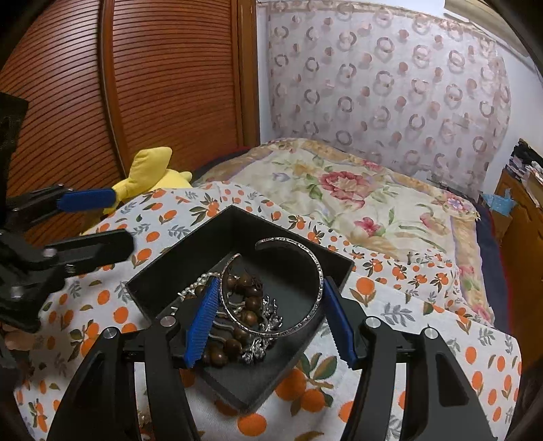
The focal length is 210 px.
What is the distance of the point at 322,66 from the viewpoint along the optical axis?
1.393 m

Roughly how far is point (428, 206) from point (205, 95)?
120.2 centimetres

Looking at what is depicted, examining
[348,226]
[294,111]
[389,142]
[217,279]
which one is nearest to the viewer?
[217,279]

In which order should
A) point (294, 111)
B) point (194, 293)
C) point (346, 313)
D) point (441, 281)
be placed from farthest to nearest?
point (294, 111) → point (441, 281) → point (194, 293) → point (346, 313)

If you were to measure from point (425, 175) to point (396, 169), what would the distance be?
0.297 m

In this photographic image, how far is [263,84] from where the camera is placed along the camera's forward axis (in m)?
1.759

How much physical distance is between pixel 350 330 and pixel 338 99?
6.435ft

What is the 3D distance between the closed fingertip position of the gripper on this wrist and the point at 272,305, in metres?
0.058

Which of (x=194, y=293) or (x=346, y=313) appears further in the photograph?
(x=194, y=293)

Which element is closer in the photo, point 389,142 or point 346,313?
point 346,313

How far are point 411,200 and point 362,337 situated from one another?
3.281 ft

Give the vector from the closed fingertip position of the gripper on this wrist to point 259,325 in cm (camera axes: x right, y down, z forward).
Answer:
(-1.0, 4.2, 2.7)

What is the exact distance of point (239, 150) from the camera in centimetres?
114.6

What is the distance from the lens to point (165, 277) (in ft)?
0.536

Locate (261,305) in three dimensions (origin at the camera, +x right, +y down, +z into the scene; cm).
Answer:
(-0.8, 6.5, 17.1)

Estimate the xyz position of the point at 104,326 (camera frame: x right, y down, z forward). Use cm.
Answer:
(-17.6, 10.3, 15.1)

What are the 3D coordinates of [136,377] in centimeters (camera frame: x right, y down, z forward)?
(-11.7, 13.0, 12.0)

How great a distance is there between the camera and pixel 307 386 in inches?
4.94

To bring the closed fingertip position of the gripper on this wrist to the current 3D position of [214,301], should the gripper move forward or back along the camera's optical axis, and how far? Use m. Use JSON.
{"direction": "back", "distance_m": 0.022}

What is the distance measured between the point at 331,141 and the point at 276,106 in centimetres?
67.5

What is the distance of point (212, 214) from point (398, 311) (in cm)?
26.1

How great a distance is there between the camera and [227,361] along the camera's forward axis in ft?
0.462

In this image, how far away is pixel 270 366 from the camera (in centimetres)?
13.9

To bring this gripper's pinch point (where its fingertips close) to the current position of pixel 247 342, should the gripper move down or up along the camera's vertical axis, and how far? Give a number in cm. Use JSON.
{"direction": "down", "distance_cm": 5.3}

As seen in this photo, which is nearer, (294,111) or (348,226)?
(348,226)

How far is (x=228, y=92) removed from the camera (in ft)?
3.078

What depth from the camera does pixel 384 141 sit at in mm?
1529
